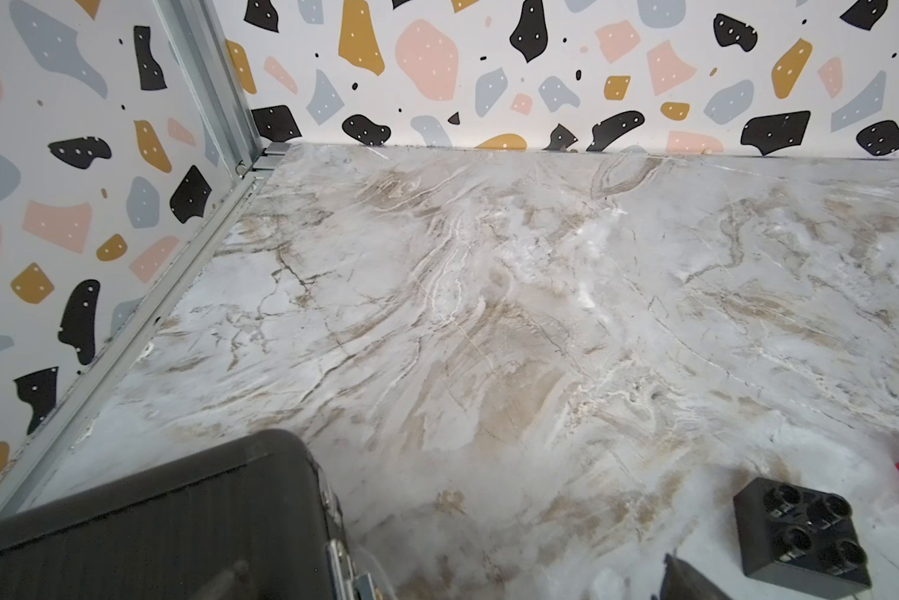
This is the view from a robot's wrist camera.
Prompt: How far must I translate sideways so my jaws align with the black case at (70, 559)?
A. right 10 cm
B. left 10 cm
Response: B

